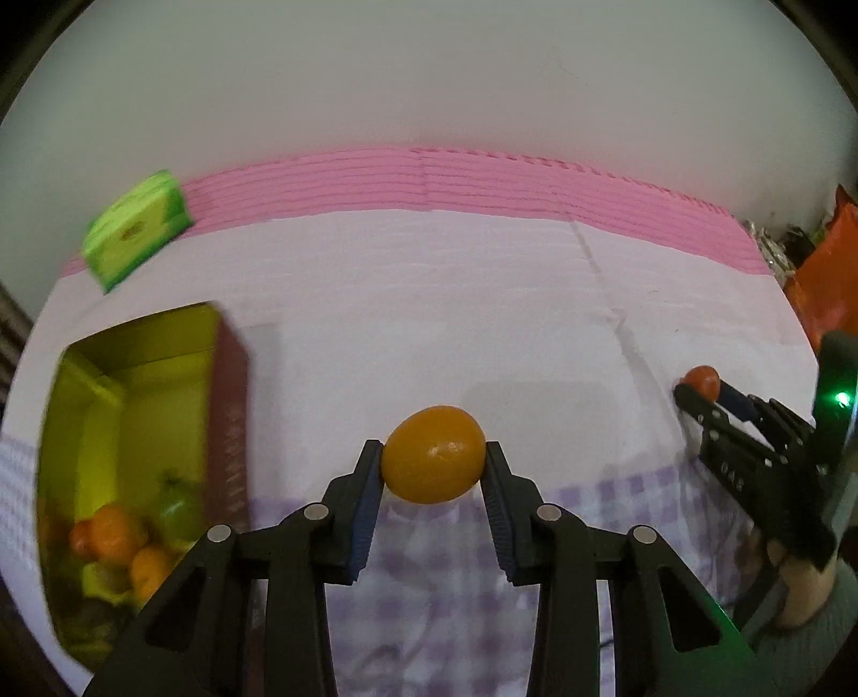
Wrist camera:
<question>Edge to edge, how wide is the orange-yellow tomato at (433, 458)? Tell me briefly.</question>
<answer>The width across the orange-yellow tomato at (433, 458) works out to 35 mm.</answer>
